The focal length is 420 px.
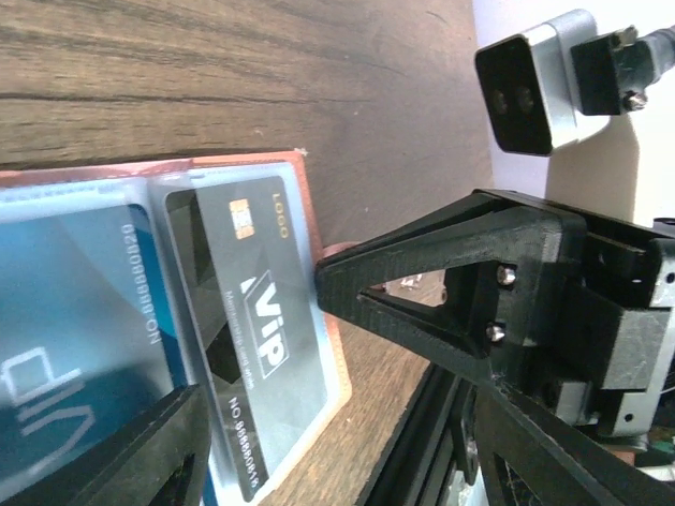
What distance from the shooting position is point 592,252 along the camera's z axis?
13.6cm

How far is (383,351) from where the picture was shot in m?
0.227

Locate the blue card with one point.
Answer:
[57,350]

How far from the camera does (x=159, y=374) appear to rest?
0.304ft

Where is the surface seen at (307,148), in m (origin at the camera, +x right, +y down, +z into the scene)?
(-0.012, -0.043, 0.174)

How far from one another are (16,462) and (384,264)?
10.7 cm

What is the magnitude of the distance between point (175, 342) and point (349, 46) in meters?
0.178

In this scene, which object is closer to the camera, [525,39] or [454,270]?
[525,39]

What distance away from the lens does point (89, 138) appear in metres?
0.095

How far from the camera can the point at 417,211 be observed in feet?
0.953

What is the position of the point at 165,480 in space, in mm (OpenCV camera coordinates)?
(-31, 41, 75)

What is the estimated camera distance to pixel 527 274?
0.135 meters

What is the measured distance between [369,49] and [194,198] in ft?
0.574

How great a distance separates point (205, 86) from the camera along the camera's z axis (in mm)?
127

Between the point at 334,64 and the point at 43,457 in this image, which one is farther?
the point at 334,64

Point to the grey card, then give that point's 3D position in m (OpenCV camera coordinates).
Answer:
(261,338), at (-0.022, 0.025, 0.123)

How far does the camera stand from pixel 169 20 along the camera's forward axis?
116 mm

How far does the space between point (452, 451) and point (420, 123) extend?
0.816 ft

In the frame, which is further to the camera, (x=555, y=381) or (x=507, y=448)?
(x=555, y=381)
